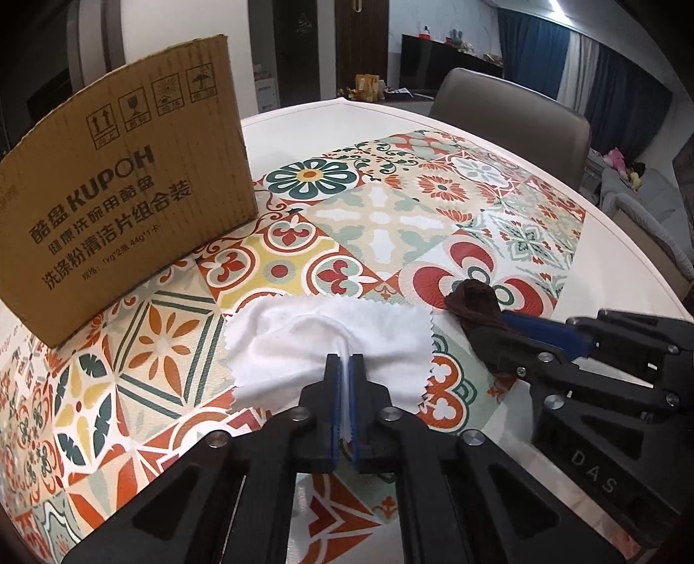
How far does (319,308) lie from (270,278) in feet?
0.139

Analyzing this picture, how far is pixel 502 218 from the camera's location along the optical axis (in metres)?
0.213

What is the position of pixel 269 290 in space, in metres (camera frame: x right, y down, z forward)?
(-0.046, -0.003, 0.159)

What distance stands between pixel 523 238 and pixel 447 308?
0.123m

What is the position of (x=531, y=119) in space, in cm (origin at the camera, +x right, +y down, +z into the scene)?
(37.7, -35.2, 34.5)

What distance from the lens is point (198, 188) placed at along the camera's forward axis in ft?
0.500

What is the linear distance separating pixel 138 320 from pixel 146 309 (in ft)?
0.034

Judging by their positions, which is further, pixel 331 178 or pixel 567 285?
pixel 331 178

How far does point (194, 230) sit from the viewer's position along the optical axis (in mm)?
171

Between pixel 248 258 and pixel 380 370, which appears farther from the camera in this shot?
pixel 248 258

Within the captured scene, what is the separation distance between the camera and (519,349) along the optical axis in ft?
0.321

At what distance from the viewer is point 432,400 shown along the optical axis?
11.7cm

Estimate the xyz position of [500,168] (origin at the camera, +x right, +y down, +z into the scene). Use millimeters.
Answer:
(214, -173, 290)

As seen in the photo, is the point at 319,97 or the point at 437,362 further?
the point at 319,97

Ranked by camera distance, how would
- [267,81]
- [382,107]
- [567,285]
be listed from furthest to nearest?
[267,81] > [382,107] > [567,285]

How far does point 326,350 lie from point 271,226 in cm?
11.9

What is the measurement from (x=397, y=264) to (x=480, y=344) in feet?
0.249

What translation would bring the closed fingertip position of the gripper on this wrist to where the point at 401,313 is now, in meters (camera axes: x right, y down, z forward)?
(0.032, -0.025, 0.016)

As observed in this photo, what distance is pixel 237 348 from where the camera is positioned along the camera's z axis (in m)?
0.132

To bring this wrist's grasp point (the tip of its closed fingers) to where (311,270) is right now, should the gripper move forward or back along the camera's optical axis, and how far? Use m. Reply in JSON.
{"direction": "forward", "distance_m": 0.039}

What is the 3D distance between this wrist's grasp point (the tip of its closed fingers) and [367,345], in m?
0.015

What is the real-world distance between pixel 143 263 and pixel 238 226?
84 millimetres

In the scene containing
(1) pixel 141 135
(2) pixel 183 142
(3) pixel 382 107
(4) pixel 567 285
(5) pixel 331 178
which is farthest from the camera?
(3) pixel 382 107

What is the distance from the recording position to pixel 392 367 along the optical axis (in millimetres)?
128

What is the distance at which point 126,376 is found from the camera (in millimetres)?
119

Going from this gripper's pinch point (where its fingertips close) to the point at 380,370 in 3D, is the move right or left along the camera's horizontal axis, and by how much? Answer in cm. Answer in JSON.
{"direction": "right", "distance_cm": 1.8}

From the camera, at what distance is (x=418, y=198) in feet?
0.742
